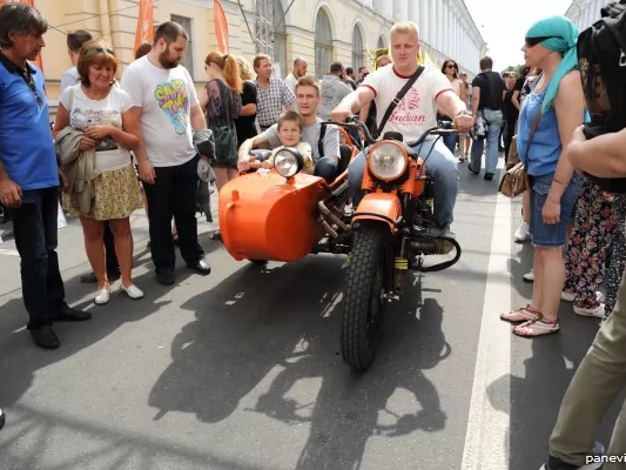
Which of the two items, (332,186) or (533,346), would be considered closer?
(533,346)

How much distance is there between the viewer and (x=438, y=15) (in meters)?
54.6

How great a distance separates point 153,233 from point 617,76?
11.8 ft

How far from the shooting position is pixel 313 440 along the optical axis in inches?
92.5

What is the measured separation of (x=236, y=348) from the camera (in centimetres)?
322

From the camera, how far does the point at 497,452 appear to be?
2255mm

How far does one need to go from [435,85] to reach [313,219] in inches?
47.4

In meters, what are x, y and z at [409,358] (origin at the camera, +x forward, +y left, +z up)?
(3.05, -0.55, -0.70)

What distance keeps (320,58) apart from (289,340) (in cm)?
2233

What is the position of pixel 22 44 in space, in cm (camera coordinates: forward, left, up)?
(295, 160, 105)

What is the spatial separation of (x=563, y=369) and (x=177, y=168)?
306cm

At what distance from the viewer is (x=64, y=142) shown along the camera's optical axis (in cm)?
360

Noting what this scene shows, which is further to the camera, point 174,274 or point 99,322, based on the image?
point 174,274

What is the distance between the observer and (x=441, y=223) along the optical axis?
11.5ft

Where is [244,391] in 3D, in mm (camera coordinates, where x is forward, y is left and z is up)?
(2750, 349, -804)

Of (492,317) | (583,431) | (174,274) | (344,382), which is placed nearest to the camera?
(583,431)

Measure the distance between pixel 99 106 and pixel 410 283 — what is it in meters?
2.60

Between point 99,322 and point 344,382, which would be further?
point 99,322

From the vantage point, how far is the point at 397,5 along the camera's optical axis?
3866 cm

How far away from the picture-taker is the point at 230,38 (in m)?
15.7

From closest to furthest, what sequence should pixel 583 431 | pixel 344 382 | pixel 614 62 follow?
pixel 614 62, pixel 583 431, pixel 344 382

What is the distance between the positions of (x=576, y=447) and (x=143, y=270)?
12.2 feet

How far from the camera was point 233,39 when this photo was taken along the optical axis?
51.6ft
